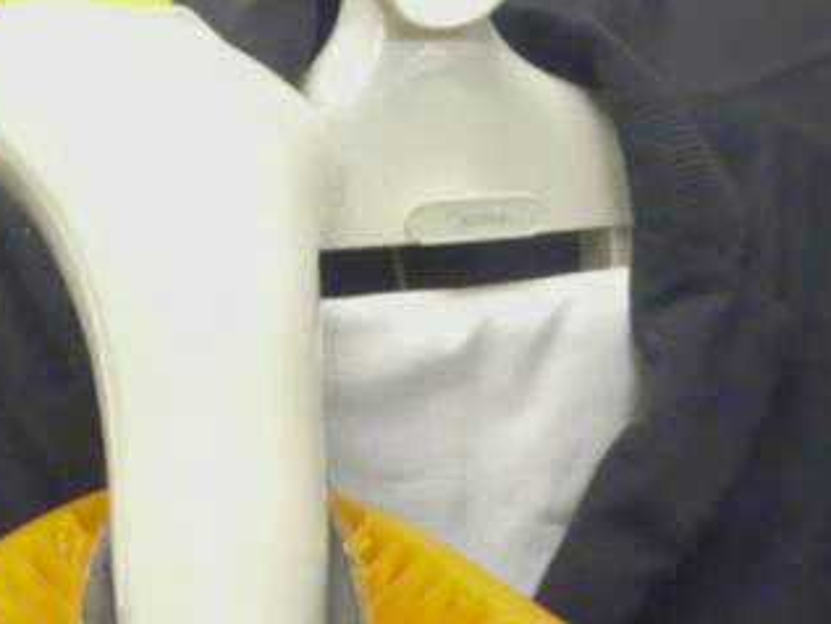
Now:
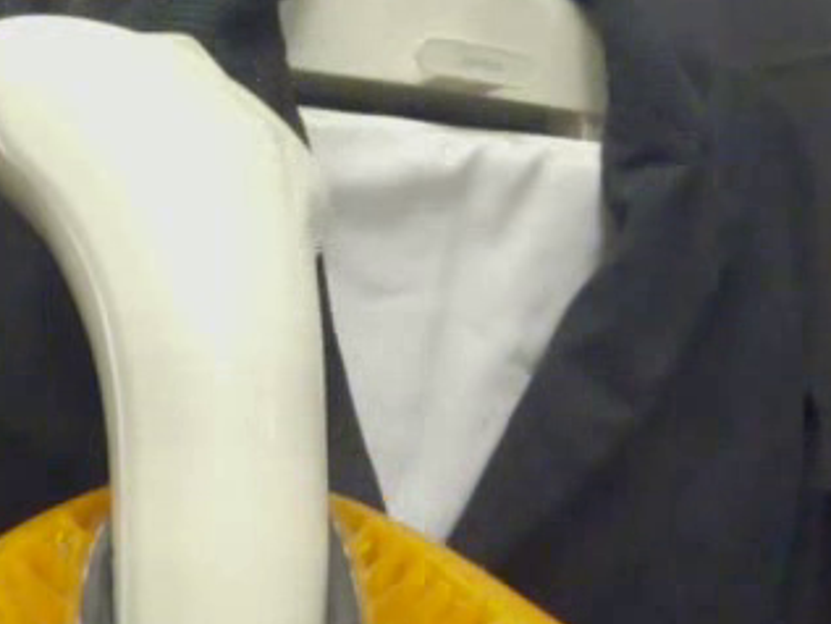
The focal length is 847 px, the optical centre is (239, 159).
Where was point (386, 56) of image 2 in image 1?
[386, 225]
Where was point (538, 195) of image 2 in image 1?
[559, 352]
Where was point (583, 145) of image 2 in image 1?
[610, 277]
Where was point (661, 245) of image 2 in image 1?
[700, 383]
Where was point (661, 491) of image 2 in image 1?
[716, 615]
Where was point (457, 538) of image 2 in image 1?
out of view
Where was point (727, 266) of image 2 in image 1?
[777, 385]
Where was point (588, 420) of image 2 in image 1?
[627, 579]
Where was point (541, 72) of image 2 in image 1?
[555, 203]
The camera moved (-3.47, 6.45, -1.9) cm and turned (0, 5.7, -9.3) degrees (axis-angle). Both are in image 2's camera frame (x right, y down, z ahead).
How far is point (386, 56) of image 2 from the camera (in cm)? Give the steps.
In image 1: (386, 225)
Lens distortion: too large to triangulate
Depth: about 26.7 cm
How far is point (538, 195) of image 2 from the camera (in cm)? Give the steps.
In image 1: (559, 352)
Lens distortion: too large to triangulate
Depth: about 25.9 cm
